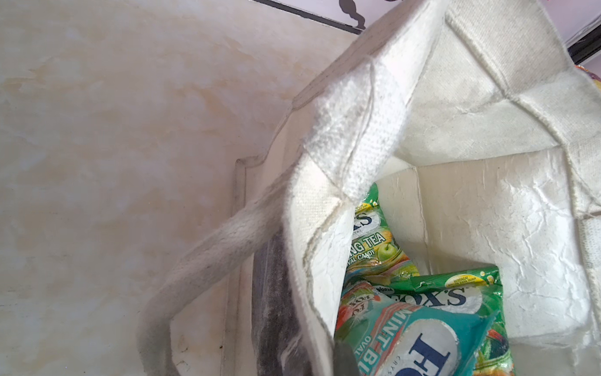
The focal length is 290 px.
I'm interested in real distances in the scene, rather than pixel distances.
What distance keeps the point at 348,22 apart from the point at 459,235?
462mm

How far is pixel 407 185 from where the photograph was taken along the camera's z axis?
30.2 cm

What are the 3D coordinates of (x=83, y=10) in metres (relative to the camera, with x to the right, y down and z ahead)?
(-0.251, -0.193, 0.373)

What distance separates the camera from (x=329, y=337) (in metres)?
0.085

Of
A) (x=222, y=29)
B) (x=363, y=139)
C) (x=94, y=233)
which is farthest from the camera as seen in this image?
(x=222, y=29)

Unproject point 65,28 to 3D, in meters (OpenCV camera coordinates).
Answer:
(-0.260, -0.165, 0.358)

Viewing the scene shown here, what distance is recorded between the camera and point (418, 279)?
0.838ft

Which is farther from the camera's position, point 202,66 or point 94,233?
point 202,66

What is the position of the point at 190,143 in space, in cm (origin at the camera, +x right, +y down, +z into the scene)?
(-12.8, -4.9, 35.9)

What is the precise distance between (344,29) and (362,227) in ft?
1.334

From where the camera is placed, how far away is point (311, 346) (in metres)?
0.078

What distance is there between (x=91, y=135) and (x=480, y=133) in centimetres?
36.4

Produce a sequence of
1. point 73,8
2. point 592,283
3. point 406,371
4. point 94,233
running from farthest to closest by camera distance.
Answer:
point 73,8 > point 94,233 > point 592,283 > point 406,371

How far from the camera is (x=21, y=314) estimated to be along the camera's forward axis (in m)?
0.256

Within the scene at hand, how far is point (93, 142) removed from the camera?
1.062ft

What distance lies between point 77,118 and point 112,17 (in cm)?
13.8

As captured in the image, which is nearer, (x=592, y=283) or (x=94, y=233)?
(x=592, y=283)

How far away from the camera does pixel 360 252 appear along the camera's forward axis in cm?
29.2

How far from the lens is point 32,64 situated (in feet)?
1.088

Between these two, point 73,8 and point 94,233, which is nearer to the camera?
point 94,233

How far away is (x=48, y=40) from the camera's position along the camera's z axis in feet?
1.138

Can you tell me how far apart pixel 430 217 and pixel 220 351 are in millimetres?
245

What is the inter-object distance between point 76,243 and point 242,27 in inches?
13.42
